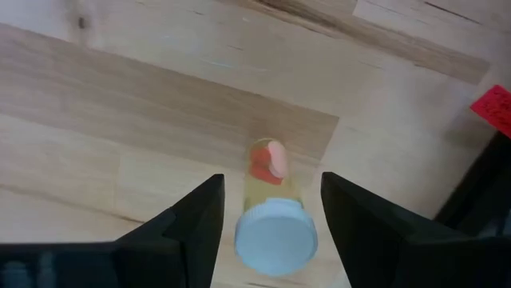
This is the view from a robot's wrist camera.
[request] how far to the medicine bottle at (271, 210) from the fingertips
Give it in inches.
[reply] 1.2
